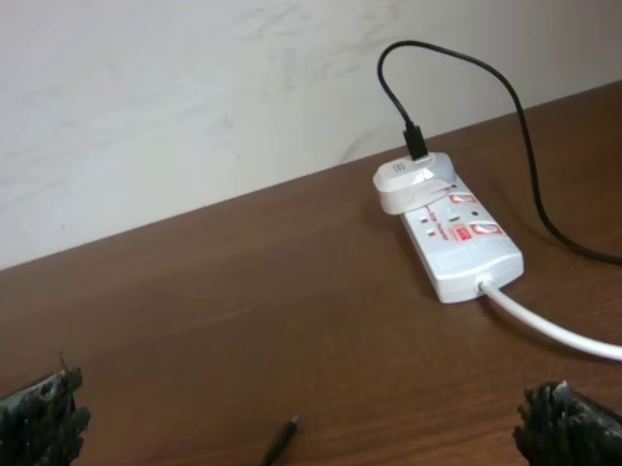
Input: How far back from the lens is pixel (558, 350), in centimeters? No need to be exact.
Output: 29cm
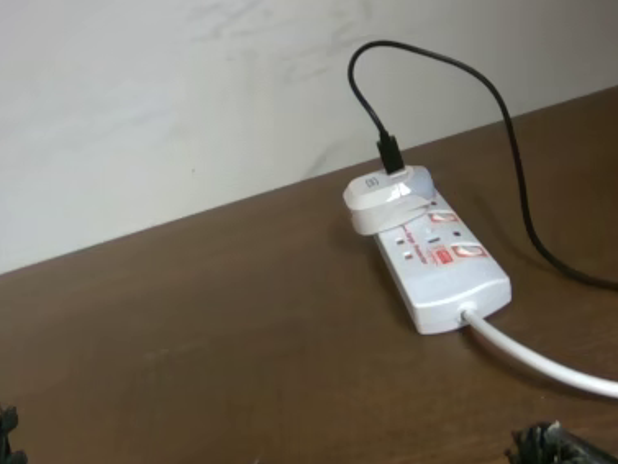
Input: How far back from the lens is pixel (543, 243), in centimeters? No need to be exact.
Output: 42cm
